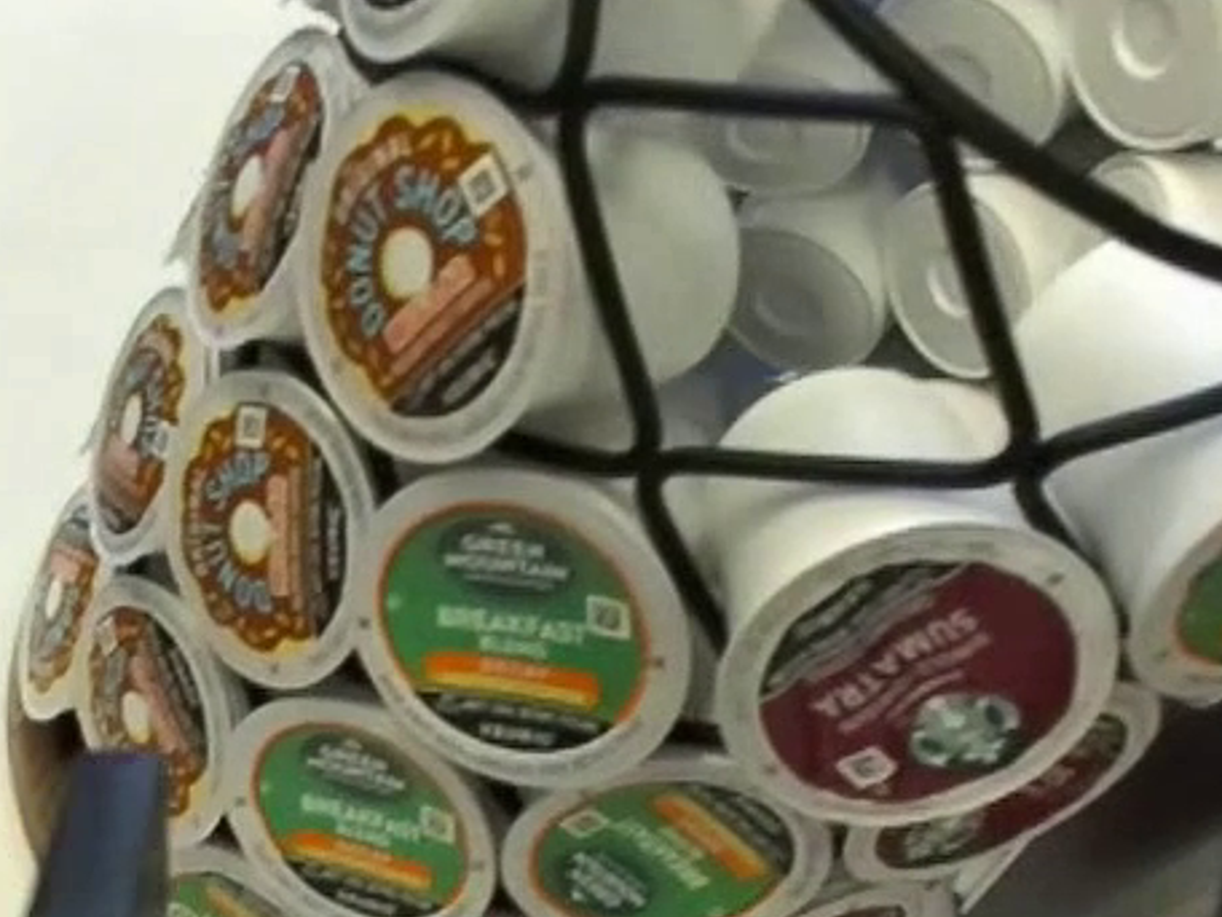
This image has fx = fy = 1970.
From the camera's view, the space between the maroon Sumatra pod at (x=923, y=693) and the green Breakfast Blend pod at (x=526, y=628) lies on which side of the green Breakfast Blend pod at (x=526, y=628), right or left?
Answer:
right
If a tracker's offset is estimated x minus true x (rightward positive), and it put the estimate on the green Breakfast Blend pod at (x=526, y=628) when the truth was the maroon Sumatra pod at (x=923, y=693), is the offset negative or positive?
Answer:
negative
